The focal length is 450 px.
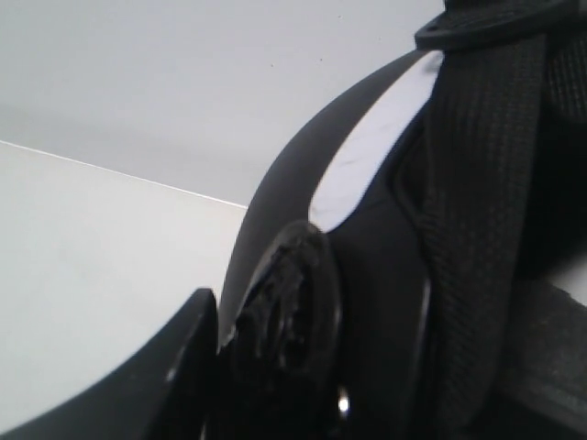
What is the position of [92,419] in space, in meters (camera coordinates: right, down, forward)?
(-0.028, 0.030, 0.063)

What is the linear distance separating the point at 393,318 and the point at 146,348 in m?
0.047

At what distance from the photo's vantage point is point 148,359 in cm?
8.2

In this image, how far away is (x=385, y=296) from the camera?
2.92 inches

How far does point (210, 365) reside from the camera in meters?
0.097

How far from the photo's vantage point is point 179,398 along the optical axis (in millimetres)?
76

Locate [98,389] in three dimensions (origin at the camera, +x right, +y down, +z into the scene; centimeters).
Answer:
(-3.0, 3.0, 7.2)

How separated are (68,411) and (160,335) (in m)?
0.026

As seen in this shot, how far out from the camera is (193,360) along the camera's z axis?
3.37 inches

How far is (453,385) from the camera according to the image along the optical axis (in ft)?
0.212

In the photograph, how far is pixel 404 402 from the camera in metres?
0.064

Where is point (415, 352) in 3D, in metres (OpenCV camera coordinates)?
(0.018, 0.022, 0.066)

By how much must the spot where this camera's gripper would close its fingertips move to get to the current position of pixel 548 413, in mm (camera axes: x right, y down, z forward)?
(34, -4, -61)

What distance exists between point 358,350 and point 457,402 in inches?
0.62

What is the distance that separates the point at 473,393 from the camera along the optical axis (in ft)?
0.206

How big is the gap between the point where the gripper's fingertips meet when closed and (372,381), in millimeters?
54

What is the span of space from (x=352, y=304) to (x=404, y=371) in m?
0.014

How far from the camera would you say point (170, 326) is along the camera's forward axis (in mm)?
94
